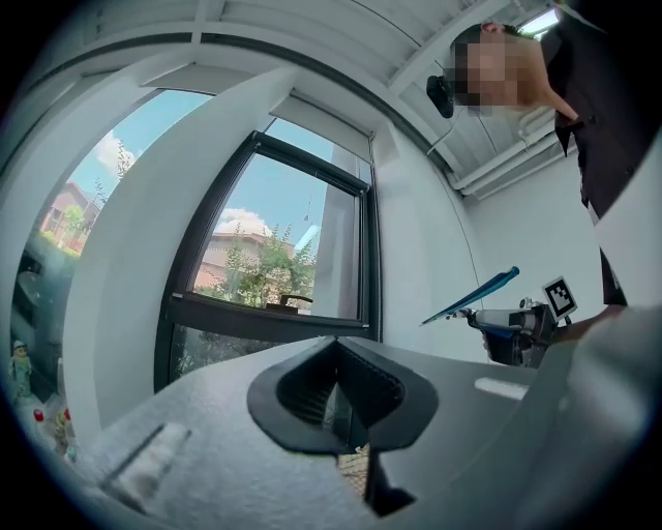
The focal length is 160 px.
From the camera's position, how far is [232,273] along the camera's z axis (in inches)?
20.99

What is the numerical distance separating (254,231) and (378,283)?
1.911ft

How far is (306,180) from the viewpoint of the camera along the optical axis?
860mm

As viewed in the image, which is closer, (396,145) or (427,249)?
(427,249)

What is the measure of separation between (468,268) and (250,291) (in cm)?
121.2

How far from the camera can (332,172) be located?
2.582 feet

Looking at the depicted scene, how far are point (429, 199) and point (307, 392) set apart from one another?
101.2 cm

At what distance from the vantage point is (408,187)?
2.222 feet

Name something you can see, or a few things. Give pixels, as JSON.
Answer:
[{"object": "squeegee", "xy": [471, 297]}, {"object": "window", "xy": [283, 265]}]

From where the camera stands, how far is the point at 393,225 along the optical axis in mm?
712

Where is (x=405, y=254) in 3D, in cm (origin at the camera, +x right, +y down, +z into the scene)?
(29.9, -2.9, 61.0)

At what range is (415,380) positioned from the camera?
0.05 meters

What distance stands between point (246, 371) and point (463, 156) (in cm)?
237.1

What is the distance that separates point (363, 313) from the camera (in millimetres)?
640

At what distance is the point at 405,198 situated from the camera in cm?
67.8

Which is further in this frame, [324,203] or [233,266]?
[324,203]

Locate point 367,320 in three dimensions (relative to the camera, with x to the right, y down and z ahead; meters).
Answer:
(0.146, 0.254, 0.635)
